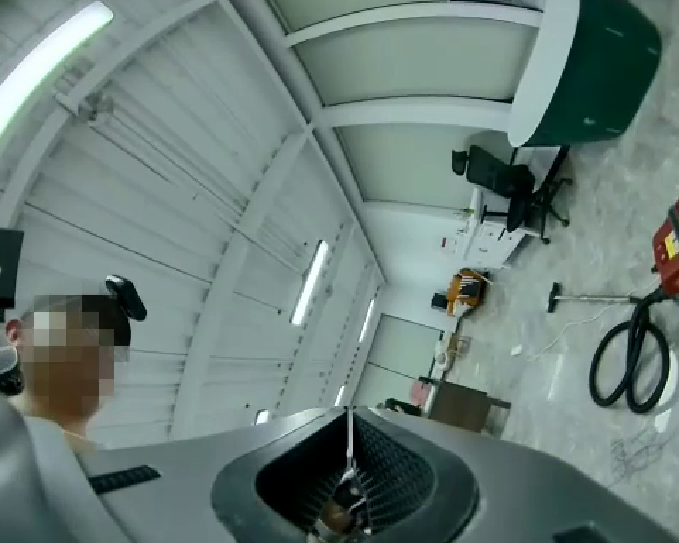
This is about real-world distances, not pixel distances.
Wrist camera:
How far are the point at (x=496, y=203) and the point at (x=244, y=333) from each other? No need to be exact. Don't use digits.
=> three hundred twenty-six centimetres
the point at (x=244, y=333) further than 330 centimetres from cam
=> no
Between the point at (x=187, y=227) and the point at (x=473, y=167), which is at greater depth?
=> the point at (x=473, y=167)
